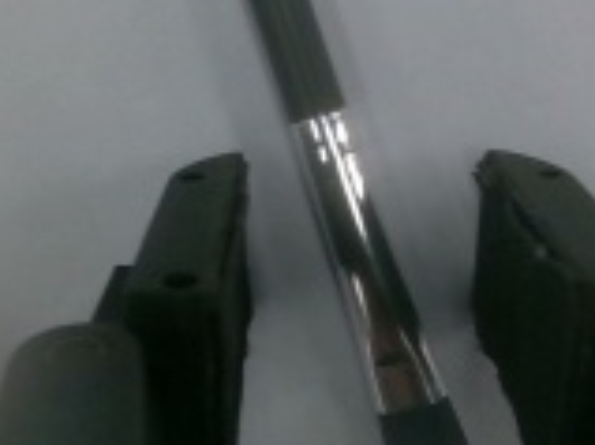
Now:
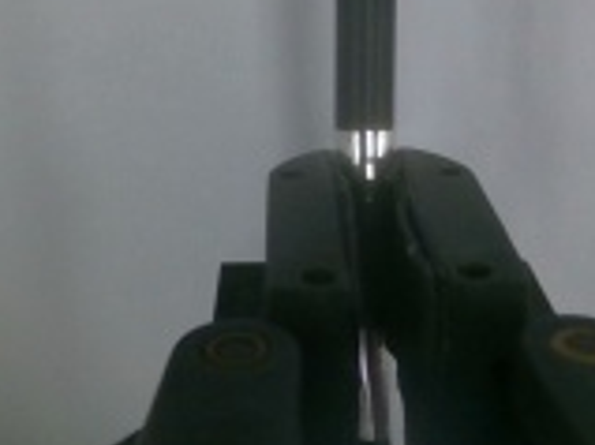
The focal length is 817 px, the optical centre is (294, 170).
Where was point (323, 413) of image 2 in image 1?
on the gripper
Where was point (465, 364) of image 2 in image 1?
on the gripper
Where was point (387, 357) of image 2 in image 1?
on the gripper
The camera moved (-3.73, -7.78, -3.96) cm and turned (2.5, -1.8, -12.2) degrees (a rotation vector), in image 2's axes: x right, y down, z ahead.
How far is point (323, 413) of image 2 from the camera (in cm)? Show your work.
Match in image 1: it moves with the camera, so can't triangulate
Depth by eye ≈ 7.5 cm
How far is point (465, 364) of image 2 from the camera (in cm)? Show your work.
Match in image 1: it moves with the camera, so can't triangulate
Depth by eye ≈ 7.4 cm
